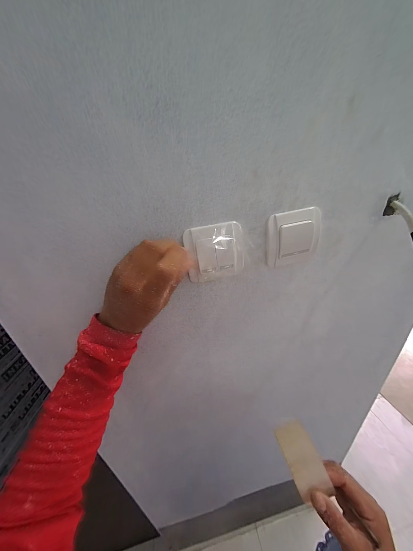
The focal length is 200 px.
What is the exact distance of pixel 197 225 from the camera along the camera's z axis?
0.252 meters

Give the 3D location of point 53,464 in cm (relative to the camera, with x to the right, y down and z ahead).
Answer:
(-16.8, 20.7, 21.4)

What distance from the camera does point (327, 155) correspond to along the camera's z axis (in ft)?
0.802

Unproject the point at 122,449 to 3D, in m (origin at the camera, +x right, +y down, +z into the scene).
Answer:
(-0.187, 0.385, 0.433)

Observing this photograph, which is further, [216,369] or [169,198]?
[216,369]

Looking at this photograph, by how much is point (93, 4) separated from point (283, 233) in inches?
10.91

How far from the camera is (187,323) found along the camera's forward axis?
0.317 m

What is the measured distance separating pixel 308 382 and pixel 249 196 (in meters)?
0.469

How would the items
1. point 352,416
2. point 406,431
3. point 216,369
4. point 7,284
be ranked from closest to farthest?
1. point 7,284
2. point 216,369
3. point 352,416
4. point 406,431

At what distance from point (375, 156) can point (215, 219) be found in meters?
0.229

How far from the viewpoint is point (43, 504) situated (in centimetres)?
20.5

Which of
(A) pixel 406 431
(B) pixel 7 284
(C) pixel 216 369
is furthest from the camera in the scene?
(A) pixel 406 431

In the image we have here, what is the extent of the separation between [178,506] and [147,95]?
99.7 cm

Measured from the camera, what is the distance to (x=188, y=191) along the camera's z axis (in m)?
0.233

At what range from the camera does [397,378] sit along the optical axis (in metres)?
1.533

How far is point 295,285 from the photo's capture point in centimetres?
32.6

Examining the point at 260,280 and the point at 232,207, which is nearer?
the point at 232,207

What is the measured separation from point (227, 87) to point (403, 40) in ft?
0.652

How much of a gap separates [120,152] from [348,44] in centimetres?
26.0

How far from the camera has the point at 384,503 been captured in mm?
1036

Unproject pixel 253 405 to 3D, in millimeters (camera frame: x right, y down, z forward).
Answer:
(111, 310, 468)

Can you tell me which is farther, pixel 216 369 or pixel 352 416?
pixel 352 416

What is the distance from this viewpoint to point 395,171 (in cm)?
27.6
